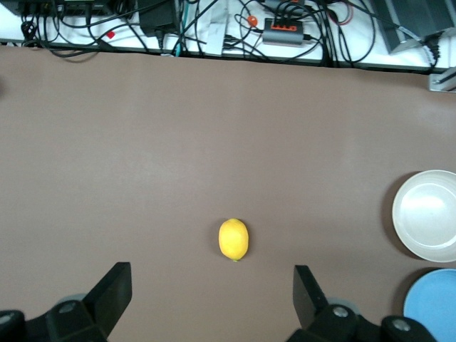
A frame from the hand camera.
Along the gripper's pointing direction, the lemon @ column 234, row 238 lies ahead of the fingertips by 38.9 cm.
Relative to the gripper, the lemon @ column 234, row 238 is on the right.
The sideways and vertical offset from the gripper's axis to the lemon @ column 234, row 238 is 1.7 cm to the right and 10.3 cm down.
